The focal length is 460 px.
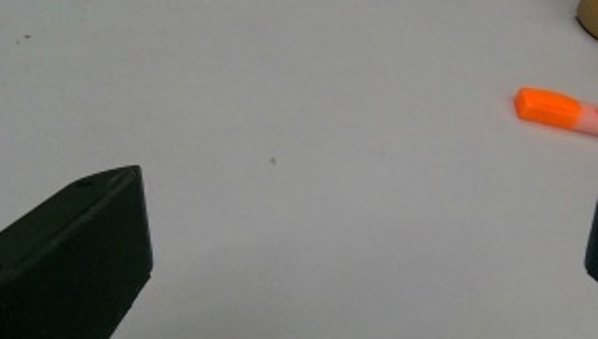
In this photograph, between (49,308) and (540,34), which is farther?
(540,34)

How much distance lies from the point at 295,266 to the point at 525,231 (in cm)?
13.1

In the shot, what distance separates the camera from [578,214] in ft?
0.84

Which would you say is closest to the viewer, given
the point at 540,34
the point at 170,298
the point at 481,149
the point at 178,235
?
the point at 170,298

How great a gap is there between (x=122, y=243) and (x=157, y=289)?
119mm

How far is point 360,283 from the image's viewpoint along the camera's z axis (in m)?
0.21

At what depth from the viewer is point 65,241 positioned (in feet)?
0.23

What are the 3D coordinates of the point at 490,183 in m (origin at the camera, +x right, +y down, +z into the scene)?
(0.114, 0.008, 0.261)

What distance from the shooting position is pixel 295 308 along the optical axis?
196mm

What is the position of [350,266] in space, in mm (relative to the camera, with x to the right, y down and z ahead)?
(24, 46, 213)

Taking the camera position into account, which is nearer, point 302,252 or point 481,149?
point 302,252

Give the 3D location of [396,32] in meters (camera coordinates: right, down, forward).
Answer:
(0.077, -0.108, 0.354)

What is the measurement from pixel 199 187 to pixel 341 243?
76 millimetres

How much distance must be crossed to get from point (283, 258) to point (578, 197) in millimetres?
187

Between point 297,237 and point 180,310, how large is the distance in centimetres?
6.2

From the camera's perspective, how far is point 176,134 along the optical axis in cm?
25.2

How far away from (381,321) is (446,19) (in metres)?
0.28

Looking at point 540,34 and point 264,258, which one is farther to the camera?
point 540,34

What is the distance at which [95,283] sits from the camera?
0.07 meters

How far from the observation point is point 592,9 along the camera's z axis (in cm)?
39.6

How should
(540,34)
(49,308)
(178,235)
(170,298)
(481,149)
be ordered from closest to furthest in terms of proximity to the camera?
1. (49,308)
2. (170,298)
3. (178,235)
4. (481,149)
5. (540,34)

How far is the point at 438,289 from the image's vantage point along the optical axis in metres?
0.21

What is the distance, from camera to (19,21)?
0.29 meters
